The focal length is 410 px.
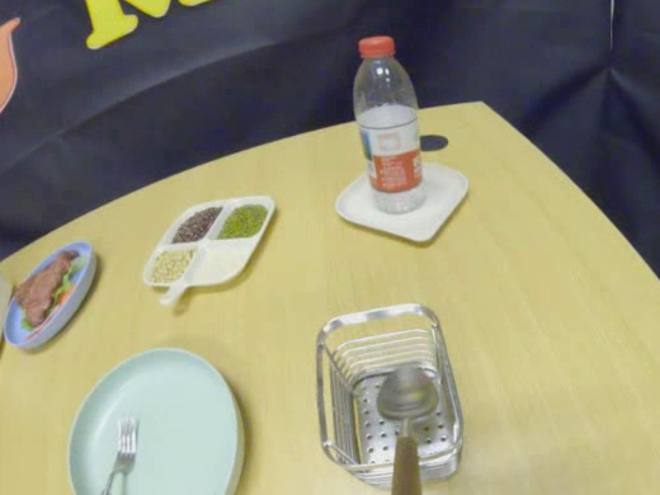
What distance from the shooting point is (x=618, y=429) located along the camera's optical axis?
0.214m

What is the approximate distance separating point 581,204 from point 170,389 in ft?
1.634

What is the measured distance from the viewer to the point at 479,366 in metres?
0.294

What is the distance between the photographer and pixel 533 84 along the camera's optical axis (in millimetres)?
784

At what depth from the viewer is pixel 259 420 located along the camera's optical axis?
309 mm

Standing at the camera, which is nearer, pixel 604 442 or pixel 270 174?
pixel 604 442

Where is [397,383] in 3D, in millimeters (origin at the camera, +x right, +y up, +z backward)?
(46, -110, -271)

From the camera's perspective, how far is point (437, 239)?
42.4cm

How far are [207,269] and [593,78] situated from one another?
3.008 feet

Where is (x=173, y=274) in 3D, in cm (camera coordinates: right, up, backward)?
(-19.1, -2.8, -47.1)

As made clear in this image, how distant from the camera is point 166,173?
849 mm

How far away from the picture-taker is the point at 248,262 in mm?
475

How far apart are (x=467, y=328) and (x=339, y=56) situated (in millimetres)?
688

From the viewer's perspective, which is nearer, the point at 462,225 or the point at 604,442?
the point at 604,442

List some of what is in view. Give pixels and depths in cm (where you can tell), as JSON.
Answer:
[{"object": "wire cutlery holder", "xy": [433, 342]}, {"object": "white coaster", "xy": [433, 208], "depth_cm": 45.6}, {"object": "water bottle", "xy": [389, 125]}, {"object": "pale green plate", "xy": [185, 405], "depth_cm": 32.9}, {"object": "spoon", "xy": [408, 462]}]

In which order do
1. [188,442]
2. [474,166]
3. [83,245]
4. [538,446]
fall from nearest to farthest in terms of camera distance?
1. [538,446]
2. [188,442]
3. [474,166]
4. [83,245]

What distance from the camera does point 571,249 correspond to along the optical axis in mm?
366
